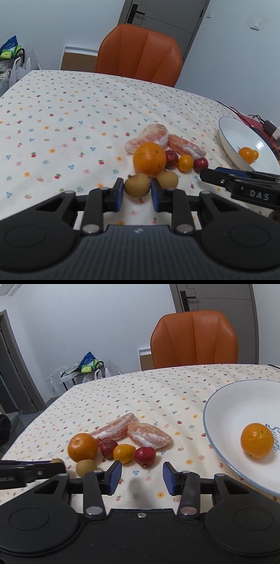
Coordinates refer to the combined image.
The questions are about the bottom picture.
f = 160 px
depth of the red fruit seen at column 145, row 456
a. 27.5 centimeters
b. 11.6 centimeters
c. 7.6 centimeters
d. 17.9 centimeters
d

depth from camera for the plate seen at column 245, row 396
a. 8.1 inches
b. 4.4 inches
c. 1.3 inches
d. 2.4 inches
a

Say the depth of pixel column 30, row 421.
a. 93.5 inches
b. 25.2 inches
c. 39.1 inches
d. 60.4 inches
a

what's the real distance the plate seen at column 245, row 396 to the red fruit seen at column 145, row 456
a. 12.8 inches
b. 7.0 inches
b

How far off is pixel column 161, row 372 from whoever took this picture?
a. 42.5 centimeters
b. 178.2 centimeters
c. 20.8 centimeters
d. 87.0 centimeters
a

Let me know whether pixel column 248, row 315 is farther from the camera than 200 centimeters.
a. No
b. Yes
a

